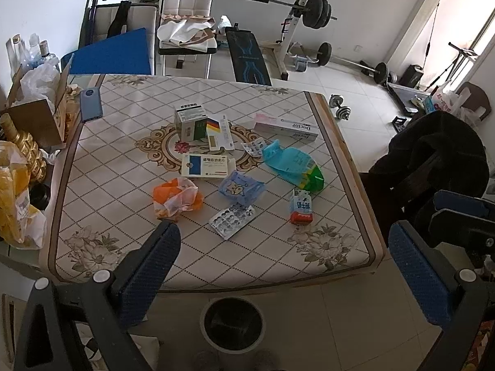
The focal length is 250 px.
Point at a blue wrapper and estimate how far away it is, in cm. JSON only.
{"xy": [240, 188], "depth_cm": 59.7}
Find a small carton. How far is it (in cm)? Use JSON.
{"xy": [301, 206], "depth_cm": 62.2}
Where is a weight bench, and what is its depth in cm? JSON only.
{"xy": [250, 59], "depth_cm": 212.0}
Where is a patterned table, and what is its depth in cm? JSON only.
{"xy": [119, 231], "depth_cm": 45.1}
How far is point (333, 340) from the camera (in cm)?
103.3
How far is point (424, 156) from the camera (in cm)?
112.3
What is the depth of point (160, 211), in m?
0.466
